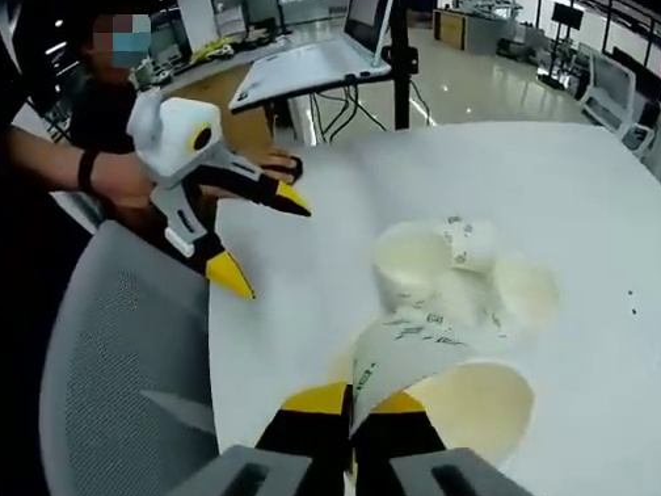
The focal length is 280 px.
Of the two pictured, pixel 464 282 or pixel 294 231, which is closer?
pixel 464 282

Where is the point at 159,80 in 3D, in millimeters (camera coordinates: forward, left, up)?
(1306, 1168, 1095)

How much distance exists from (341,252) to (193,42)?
567.0 centimetres

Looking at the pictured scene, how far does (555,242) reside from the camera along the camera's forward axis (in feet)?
1.02

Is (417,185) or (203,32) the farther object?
(203,32)

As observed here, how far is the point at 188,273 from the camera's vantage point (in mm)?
355

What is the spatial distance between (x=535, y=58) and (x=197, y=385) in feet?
17.60

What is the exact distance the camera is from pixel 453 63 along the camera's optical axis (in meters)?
2.78

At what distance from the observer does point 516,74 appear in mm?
2603

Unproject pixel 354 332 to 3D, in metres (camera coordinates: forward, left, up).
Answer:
(0.290, -0.026, -0.093)

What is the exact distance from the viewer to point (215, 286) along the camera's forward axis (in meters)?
0.35

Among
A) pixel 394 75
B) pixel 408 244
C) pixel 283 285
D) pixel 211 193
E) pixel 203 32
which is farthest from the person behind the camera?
pixel 203 32

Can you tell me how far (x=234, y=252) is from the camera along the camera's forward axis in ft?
1.25

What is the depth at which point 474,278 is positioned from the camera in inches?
11.99

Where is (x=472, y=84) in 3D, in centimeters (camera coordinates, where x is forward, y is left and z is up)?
(231.1, -152.3, 180.2)

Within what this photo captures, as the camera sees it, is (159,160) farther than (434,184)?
No

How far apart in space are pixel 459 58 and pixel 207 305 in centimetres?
433.7

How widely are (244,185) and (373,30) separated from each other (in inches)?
13.09

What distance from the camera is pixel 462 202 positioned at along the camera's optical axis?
380mm

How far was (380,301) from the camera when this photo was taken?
1.011ft

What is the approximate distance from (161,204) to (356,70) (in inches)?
13.51

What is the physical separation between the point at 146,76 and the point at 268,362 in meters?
5.75

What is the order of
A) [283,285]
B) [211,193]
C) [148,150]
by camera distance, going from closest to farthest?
[148,150], [283,285], [211,193]
